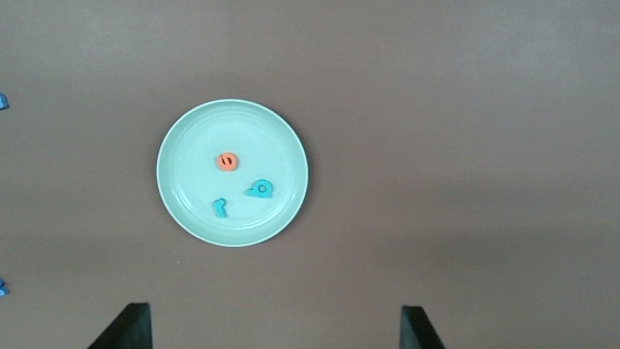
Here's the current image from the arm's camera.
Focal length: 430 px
Tell me how wide the mint-green plate is.
a: 20 cm
b: 11 cm
a

How far does the camera sit from the mint-green plate?
a: 24 cm
b: 58 cm
c: 90 cm
d: 38 cm
b

